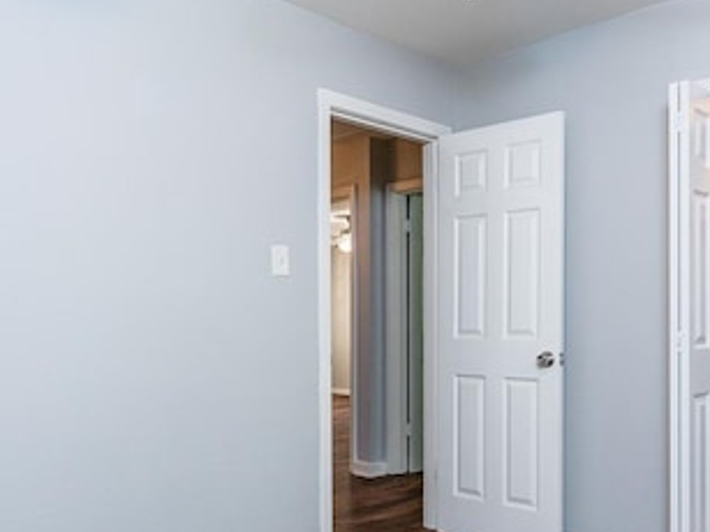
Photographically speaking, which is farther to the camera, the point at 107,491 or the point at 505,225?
the point at 505,225

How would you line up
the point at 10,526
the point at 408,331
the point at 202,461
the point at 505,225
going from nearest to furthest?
the point at 10,526, the point at 202,461, the point at 505,225, the point at 408,331

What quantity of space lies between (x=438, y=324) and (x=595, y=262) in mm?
888

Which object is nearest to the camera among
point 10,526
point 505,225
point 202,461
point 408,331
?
point 10,526

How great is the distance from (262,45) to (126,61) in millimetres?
609

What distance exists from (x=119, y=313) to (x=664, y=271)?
7.06 ft

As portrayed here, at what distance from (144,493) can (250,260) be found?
980mm

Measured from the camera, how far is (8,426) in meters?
2.47

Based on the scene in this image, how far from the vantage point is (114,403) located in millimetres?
2702

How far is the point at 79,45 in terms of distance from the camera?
2.73m

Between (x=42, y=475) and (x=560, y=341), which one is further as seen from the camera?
(x=560, y=341)

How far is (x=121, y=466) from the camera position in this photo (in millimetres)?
2697

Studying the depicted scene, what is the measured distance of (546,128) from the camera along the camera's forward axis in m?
3.39

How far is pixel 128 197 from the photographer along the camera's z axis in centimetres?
279

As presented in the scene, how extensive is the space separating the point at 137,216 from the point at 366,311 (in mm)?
2710

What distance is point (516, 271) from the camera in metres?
3.46

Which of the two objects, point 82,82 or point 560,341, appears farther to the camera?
point 560,341

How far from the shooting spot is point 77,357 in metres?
2.63

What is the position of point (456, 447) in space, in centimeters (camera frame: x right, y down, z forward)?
(52, 92, 368)

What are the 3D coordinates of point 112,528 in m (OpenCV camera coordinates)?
(-0.84, 0.92, 2.66)

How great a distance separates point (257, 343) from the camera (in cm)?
311

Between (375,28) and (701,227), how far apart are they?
170cm

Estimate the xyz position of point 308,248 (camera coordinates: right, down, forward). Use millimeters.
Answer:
(-186, -67, 3291)
